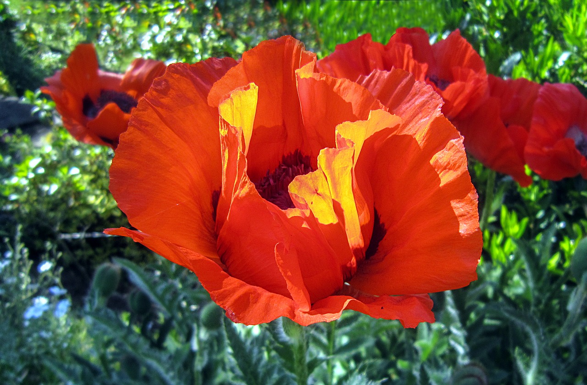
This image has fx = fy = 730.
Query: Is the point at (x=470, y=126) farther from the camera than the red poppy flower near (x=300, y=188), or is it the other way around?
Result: The point at (x=470, y=126) is the more distant one.
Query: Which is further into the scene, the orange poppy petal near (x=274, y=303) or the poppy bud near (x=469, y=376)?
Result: That would be the poppy bud.
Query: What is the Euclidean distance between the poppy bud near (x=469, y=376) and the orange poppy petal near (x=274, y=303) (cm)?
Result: Best guess: 17.6 cm.
